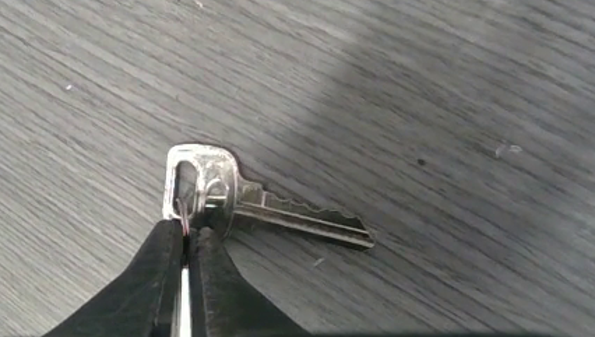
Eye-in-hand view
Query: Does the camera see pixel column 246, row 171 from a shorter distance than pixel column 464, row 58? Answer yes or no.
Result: no
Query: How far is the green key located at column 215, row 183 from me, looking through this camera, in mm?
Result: 144 mm
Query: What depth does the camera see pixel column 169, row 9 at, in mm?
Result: 139 mm
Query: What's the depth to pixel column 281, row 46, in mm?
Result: 133 mm
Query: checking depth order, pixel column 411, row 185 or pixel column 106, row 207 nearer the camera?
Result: pixel column 411, row 185
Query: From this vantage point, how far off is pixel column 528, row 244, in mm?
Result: 128 mm
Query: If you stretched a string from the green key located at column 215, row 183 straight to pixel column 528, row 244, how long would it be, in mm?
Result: 68 mm
